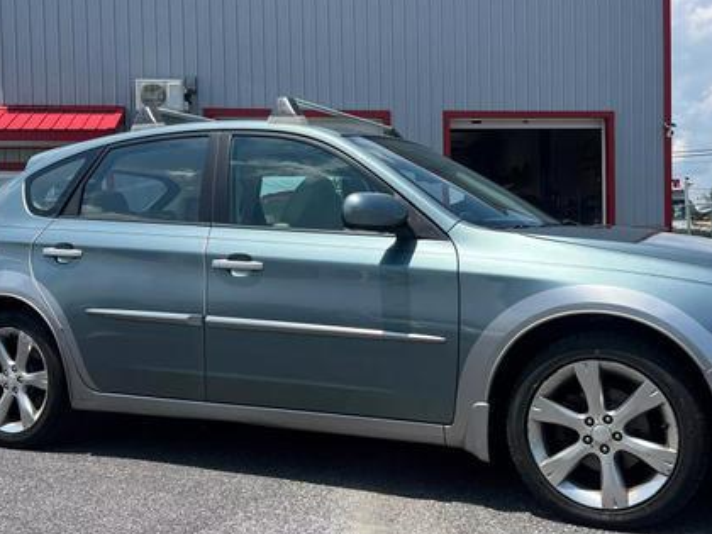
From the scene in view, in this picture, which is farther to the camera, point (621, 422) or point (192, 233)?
point (192, 233)

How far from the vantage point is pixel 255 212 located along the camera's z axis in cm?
406

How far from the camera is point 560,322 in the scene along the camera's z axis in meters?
3.34

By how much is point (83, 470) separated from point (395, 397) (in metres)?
1.65

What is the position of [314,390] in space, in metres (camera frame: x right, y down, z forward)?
(-0.18, 0.54, 3.76)

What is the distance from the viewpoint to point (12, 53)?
14.2 metres

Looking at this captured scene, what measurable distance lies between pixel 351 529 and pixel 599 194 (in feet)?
43.7

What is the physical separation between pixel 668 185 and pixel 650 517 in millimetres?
13095

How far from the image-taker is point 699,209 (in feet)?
88.0

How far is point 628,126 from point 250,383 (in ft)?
41.3

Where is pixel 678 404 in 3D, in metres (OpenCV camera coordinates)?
(1.20, 0.51, 3.11)

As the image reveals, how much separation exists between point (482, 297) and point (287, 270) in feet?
2.94

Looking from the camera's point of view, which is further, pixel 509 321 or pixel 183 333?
pixel 183 333

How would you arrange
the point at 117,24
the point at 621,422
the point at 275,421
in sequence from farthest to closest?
the point at 117,24, the point at 275,421, the point at 621,422

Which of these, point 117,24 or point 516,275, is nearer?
point 516,275

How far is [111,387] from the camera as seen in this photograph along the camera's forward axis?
14.0 feet

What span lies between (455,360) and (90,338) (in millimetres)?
1866

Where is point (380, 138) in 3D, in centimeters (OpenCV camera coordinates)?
(13, -66, 442)

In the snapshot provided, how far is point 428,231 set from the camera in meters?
3.60

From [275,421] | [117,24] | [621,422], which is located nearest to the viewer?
[621,422]

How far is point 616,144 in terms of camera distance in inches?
587

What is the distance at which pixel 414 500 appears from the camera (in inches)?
145

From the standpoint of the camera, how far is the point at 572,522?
3319 millimetres
